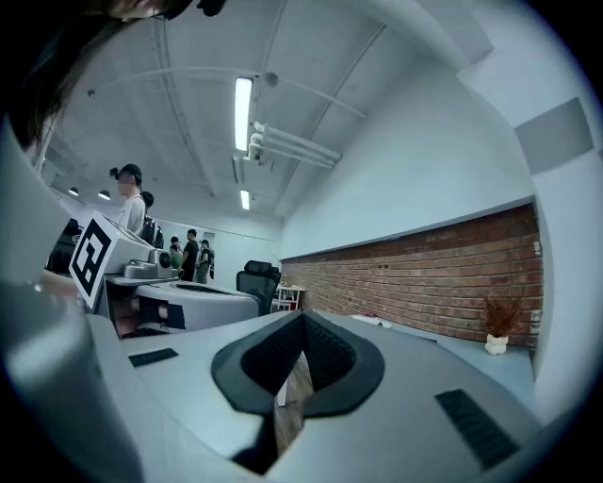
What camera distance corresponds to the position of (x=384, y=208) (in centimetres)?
107.5

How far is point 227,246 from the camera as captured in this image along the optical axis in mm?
4760

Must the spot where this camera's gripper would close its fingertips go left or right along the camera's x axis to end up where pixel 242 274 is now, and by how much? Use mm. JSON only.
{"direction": "left", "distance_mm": 743}

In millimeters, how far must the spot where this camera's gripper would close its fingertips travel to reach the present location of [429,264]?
1072

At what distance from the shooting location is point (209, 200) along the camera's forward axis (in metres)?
4.695

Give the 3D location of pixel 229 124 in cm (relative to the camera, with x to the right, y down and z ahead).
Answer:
(-129.4, -201.7, 189.5)

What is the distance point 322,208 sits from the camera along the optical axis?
2288 millimetres

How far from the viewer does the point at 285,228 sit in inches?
196.16

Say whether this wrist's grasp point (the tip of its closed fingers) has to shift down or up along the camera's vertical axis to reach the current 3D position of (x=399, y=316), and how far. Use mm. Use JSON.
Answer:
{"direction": "down", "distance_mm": 513}

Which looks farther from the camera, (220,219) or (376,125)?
(220,219)

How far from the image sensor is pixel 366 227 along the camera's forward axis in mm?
1265

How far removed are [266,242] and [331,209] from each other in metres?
3.598

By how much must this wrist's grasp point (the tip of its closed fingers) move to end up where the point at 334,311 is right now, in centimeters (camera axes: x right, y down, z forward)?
(39.5, 83.3, 155.1)

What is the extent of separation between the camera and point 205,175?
3265 millimetres

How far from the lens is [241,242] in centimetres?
489.8

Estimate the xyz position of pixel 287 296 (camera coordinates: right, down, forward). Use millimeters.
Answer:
(-310, 1067, 2619)

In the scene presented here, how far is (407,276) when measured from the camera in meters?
0.903

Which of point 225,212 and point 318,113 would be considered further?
point 225,212

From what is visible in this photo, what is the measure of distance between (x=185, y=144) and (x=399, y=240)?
415.2cm

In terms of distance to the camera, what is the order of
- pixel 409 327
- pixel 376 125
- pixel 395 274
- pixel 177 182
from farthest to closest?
pixel 177 182, pixel 376 125, pixel 395 274, pixel 409 327

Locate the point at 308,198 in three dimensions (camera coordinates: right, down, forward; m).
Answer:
(0.103, -0.961, 3.129)

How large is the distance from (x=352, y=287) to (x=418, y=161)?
1.302 m

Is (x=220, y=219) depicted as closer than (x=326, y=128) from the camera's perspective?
No

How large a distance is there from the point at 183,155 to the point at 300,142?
3.080m

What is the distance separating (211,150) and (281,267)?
4043 mm

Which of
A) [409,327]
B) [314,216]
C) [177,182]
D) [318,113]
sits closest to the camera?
[409,327]

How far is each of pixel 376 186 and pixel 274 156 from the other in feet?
7.094
